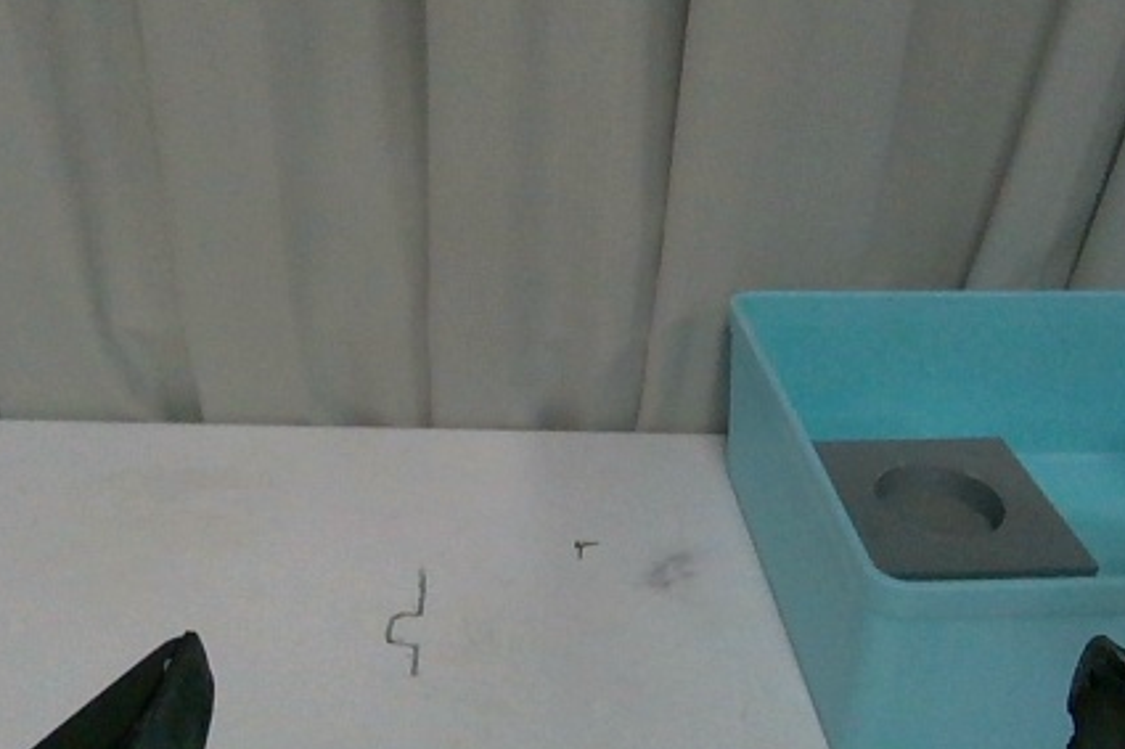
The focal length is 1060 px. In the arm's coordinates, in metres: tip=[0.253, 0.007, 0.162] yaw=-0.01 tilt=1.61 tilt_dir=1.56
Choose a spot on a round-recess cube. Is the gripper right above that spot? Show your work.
Round-recess cube: at (954, 506)
Where the gripper would land: below the picture
Error right in the picture ≈ 0.177 m
Error up in the picture ≈ 0.289 m
Picture right, in the arm's axes = (cos(yaw), sin(yaw)) = (cos(-0.01), sin(-0.01)) = (1.000, -0.010)
Picture up, in the arm's axes = (-sin(yaw), cos(yaw)) = (0.010, 1.000)
Move = error right × picture right + error up × picture up = 0.177 × (1.000, -0.010) + 0.289 × (0.010, 1.000) = (0.180, 0.287) m
Target = tip + move = (0.253, 0.007) + (0.180, 0.287) = (0.433, 0.294) m
Length of the move = √(0.180² + 0.287²) = 0.339 m
Lined up (within 0.02 m)? 0.339 ≥ 0.02, so no
